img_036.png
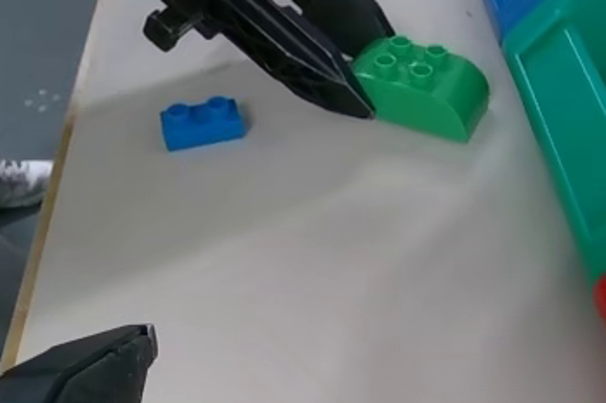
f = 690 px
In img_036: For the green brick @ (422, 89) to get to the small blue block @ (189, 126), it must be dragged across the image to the left.
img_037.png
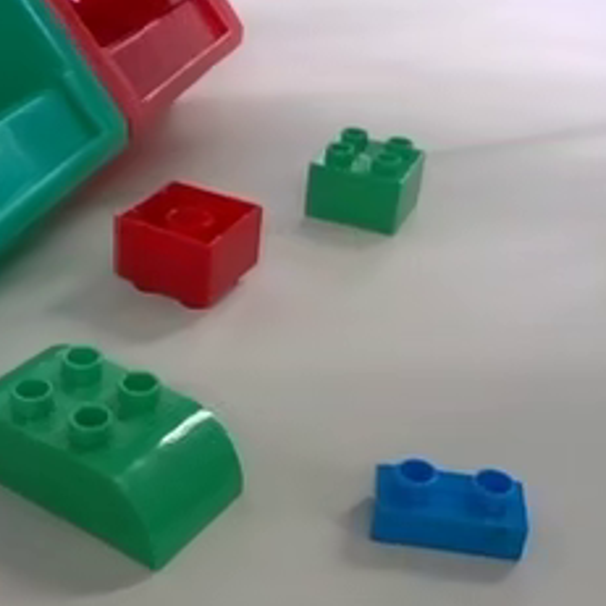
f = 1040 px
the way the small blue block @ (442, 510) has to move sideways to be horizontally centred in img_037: left.
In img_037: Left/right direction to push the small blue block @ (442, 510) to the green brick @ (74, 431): left.
